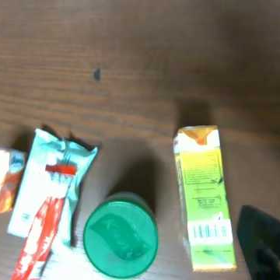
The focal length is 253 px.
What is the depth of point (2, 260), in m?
0.310
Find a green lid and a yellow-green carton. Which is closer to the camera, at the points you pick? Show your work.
Green lid: at (120, 238), depth ~ 21.2 cm
Yellow-green carton: at (201, 193), depth ~ 23.6 cm
Comparison: 21.2 < 23.6
Answer: green lid
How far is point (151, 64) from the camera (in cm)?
31.4
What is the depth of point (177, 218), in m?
0.288
